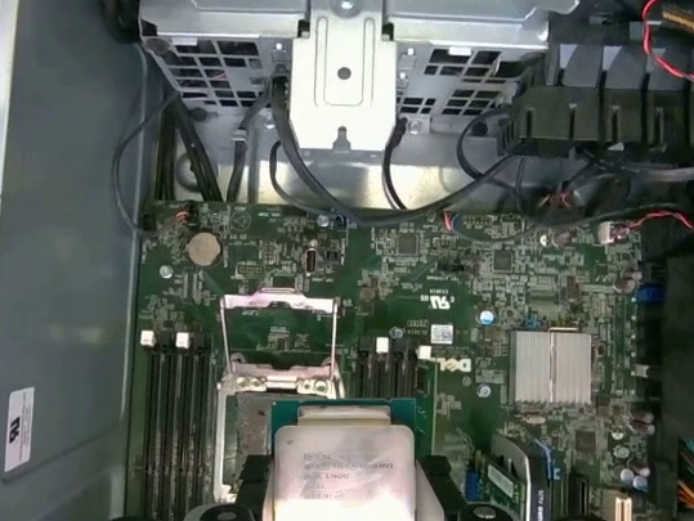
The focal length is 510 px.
In camera coordinates, the cpu cover at pixel (280, 329) has a depth of 30.5 cm.
Of point (371, 353) and point (242, 55), the more distant from the viewpoint is point (371, 353).
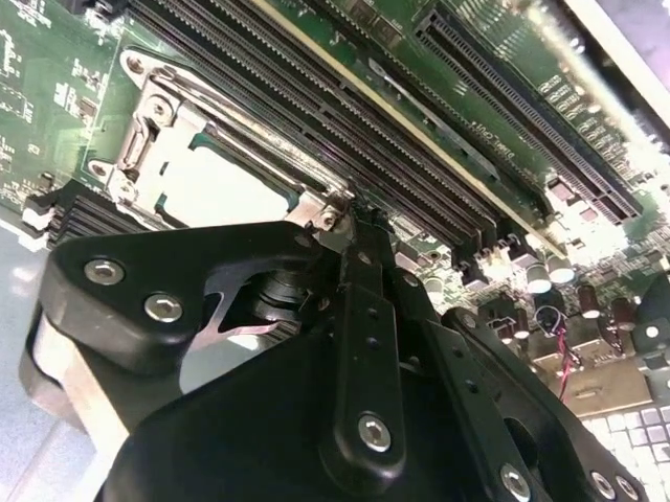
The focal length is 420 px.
In camera coordinates, the cpu cover at pixel (158, 126) has a depth of 14.1 cm.
Of point (531, 219) and point (347, 300), the more distant from the viewpoint is point (531, 219).
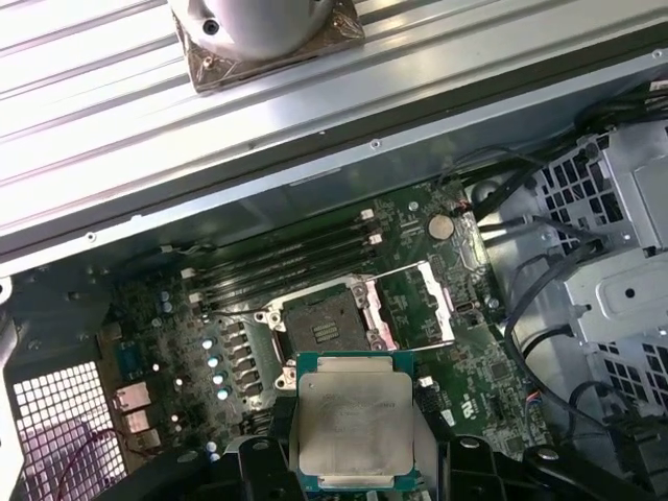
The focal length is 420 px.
In camera coordinates, the socket at pixel (323, 330) has a depth of 32.8 cm.
Of point (233, 379) and point (104, 484), the more distant from the viewpoint is point (233, 379).
